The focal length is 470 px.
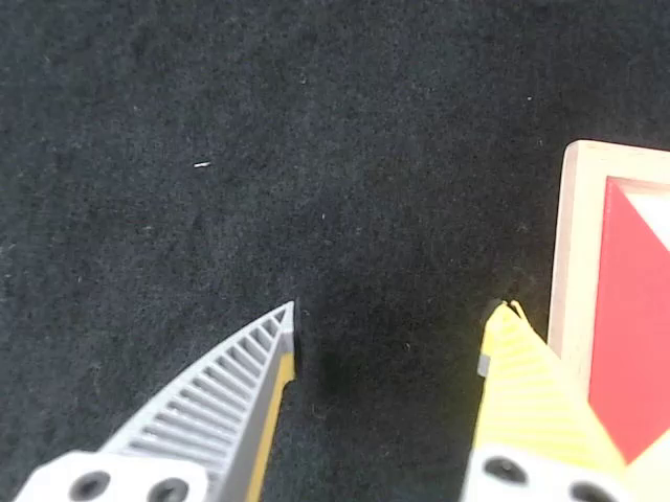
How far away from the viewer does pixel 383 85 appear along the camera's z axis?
5.93 inches

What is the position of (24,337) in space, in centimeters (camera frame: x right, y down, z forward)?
(-8.8, 2.7, 14.0)

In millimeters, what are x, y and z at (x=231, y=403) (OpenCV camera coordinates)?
(-19, 32, 96)

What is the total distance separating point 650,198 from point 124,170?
16.2 cm

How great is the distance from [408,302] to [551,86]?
0.273 ft

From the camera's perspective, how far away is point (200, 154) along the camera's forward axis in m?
0.146

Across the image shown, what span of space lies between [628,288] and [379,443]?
0.088 meters

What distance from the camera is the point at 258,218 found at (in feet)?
0.479

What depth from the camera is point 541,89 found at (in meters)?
0.153

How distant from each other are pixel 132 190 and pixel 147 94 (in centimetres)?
3.0

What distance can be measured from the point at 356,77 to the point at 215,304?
0.083 metres

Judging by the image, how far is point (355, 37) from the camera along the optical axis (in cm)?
15.1

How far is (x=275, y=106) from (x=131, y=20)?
0.169ft

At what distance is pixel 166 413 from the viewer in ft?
0.297

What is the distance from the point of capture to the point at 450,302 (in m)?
0.147

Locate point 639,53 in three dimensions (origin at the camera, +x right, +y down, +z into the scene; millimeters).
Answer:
(103, -63, 155)

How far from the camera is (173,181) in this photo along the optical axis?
145mm

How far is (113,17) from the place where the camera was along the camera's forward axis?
0.147m
